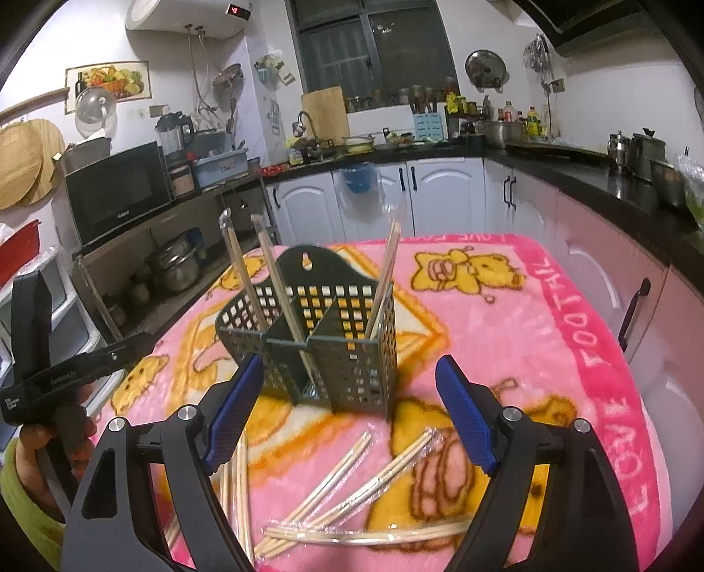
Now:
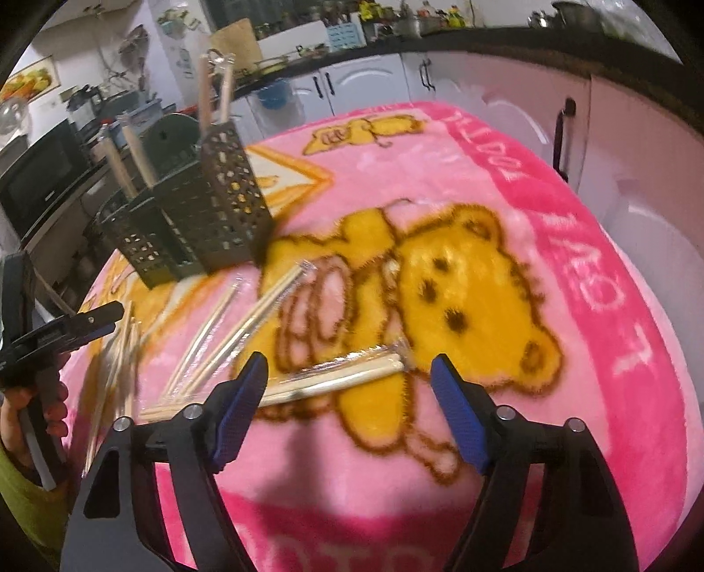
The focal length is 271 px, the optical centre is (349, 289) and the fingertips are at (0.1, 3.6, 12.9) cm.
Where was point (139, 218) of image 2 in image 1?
[274, 348]
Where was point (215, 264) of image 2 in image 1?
[343, 406]
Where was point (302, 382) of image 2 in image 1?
[431, 528]
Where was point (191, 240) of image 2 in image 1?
[329, 385]
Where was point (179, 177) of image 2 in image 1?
[342, 343]
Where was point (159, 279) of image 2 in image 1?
[270, 393]
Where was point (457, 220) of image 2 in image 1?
[549, 410]
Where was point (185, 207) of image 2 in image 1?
[337, 363]
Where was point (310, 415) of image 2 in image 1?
[435, 548]
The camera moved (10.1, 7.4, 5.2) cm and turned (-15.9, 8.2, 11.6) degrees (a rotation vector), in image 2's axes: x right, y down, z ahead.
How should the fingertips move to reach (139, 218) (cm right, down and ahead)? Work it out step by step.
Match in image 1: (274, 348)
Lens distortion: too large to triangulate
Depth by eye ≈ 19.4 cm
Right of the camera ≈ -20.1 cm
Down from the camera ≈ -6.7 cm
Offset = (right, down, depth) - fingertips = (-20.1, -6.7, 19.4) - (0.1, 3.6, 12.9) = (-20.2, -10.3, 6.5) cm
Between the fingers? no
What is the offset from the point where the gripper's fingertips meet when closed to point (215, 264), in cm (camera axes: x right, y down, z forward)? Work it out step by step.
Match in image 1: (343, 406)
Lens distortion: too large to triangulate
Depth by eye ≈ 23.9 cm
Right of the camera ≈ -13.0 cm
Down from the camera ≈ -2.4 cm
Offset = (right, down, depth) - fingertips = (-13.0, -2.4, 23.9) - (0.1, 3.6, 12.9) = (-13.1, -6.0, 11.0) cm
Between the fingers? no
